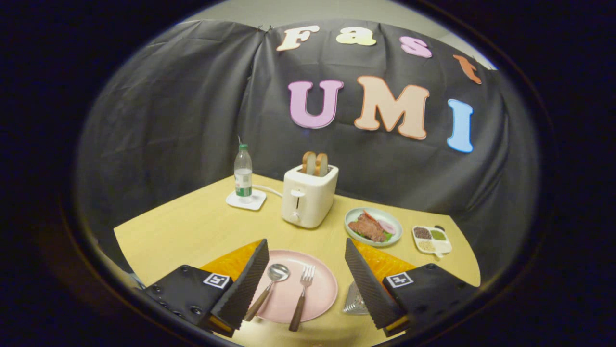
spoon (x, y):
267,290
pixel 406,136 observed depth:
0.58 m
